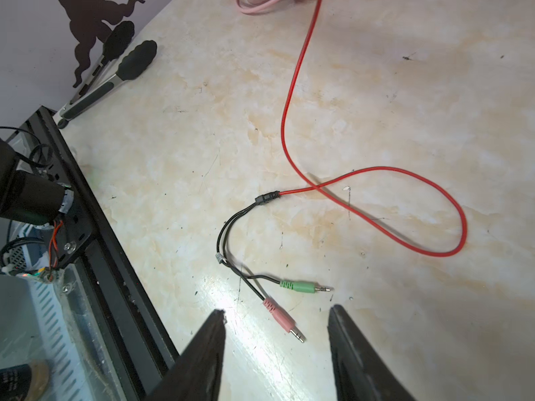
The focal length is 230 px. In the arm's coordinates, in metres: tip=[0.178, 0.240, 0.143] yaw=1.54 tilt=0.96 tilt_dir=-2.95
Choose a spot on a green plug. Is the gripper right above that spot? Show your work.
Green plug: pixel (308, 287)
Going straight down, the gripper lands at: (315, 313)
Error right in the picture ≈ -0.005 m
Error up in the picture ≈ 0.021 m
Picture right, in the arm's axes = (cos(yaw), sin(yaw)) = (cos(1.54), sin(1.54)) = (0.031, 1.000)
Picture up, in the arm's axes = (-sin(yaw), cos(yaw)) = (-1.000, 0.031)
Move = error right × picture right + error up × picture up = -0.005 × (0.031, 1.000) + 0.021 × (-1.000, 0.031) = (-0.021, -0.004) m
Goal = tip + move = (0.178, 0.240) + (-0.021, -0.004) = (0.157, 0.236) m
Length of the move = √((-0.021)² + (-0.004)²) = 0.021 m
Lined up (within 0.02 m)? 0.021 ≥ 0.02, so no
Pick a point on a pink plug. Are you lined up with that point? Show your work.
Pink plug: pixel (279, 315)
Going straight down, the gripper lands at: (315, 313)
Error right in the picture ≈ -0.034 m
Error up in the picture ≈ -0.001 m
Picture right, in the arm's axes = (cos(yaw), sin(yaw)) = (cos(1.54), sin(1.54)) = (0.031, 1.000)
Picture up, in the arm's axes = (-sin(yaw), cos(yaw)) = (-1.000, 0.031)
Move = error right × picture right + error up × picture up = -0.034 × (0.031, 1.000) + (-0.001) × (-1.000, 0.031) = (0.000, -0.034) m
Goal = tip + move = (0.178, 0.240) + (0.000, -0.034) = (0.178, 0.206) m
Length of the move = √(0.000² + (-0.034)²) = 0.034 m
Lined up (within 0.02 m)? 0.034 ≥ 0.02, so no
